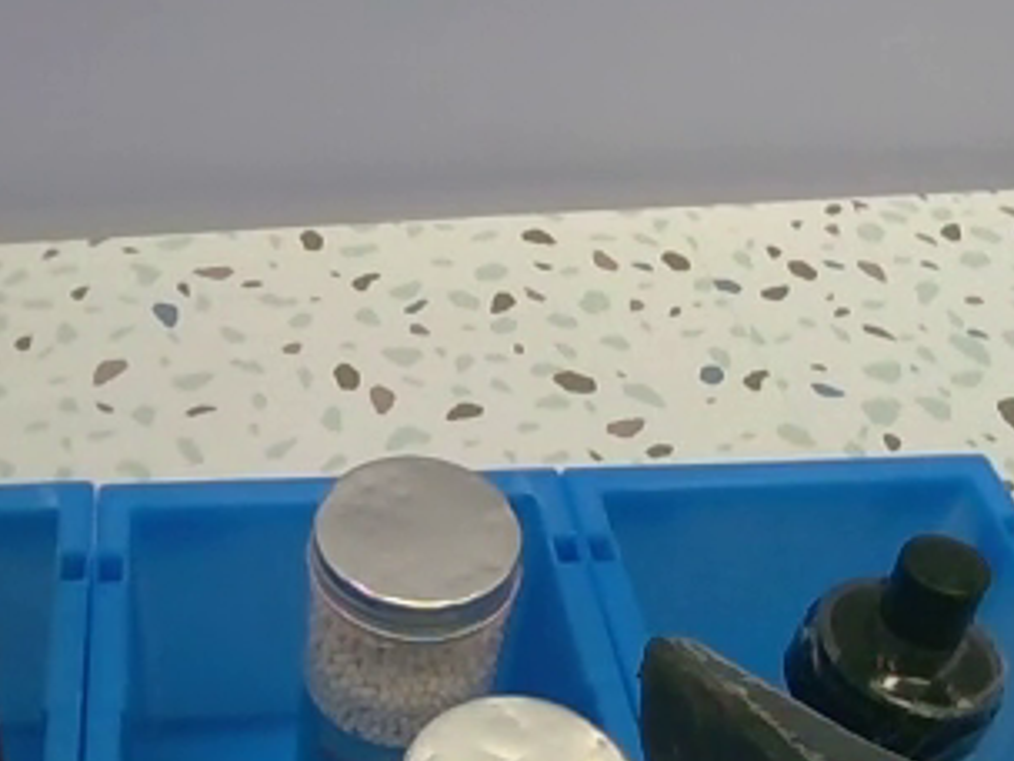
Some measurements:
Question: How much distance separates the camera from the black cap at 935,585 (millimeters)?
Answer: It's about 356mm away.

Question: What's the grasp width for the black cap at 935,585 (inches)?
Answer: Probably around 1.0in.

